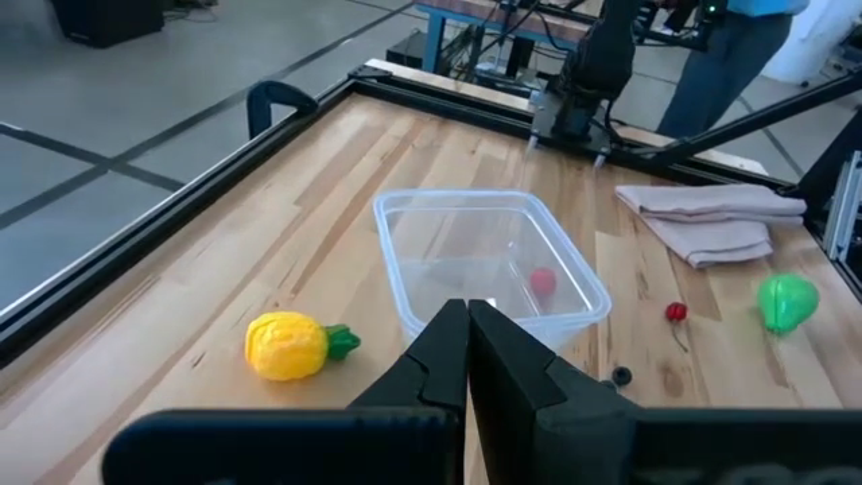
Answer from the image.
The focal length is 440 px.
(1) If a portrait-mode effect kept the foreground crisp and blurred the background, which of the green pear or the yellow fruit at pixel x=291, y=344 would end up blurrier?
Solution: the green pear
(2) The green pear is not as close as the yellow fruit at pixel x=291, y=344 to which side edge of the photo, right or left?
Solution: left
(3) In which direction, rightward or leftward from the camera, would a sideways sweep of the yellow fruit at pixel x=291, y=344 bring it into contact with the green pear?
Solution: rightward
